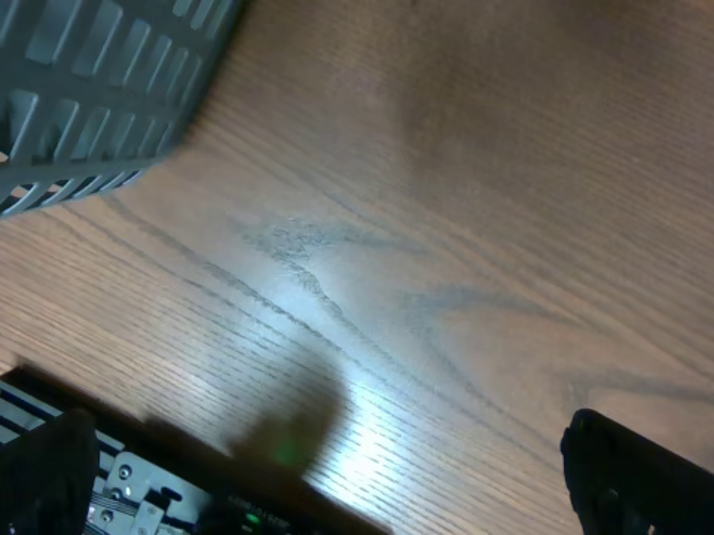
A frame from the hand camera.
Question: Are the camera and pixel (180,162) separated by more than 67 cm? True or false?
Answer: false

Question: how far pixel (286,58) from pixel (180,162)
Use cm.
Answer: roughly 9 cm

Question: Tell me how far into the scene pixel (197,171) sits, measured from the camera. Use cm.
Answer: roughly 31 cm

Question: Roughly how far is pixel (488,454) from pixel (518,143) in the actual scene? Use cm.
Answer: roughly 20 cm

Question: Out of pixel (579,43) and pixel (210,431), which is closer in?
Answer: pixel (579,43)

Question: Camera distance of pixel (518,143)? Use cm.
Answer: roughly 29 cm

Question: distance from camera to pixel (488,454)? Use cm.
Answer: roughly 33 cm

Question: Camera-to-pixel (286,58) range? Use cm.
Answer: roughly 29 cm

